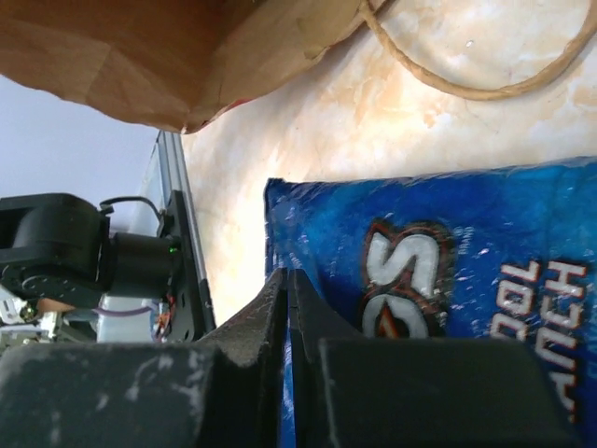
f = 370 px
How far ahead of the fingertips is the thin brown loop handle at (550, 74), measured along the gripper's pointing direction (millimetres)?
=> 21 mm
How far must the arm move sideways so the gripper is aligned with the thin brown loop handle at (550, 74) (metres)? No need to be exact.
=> 0.08 m to the right
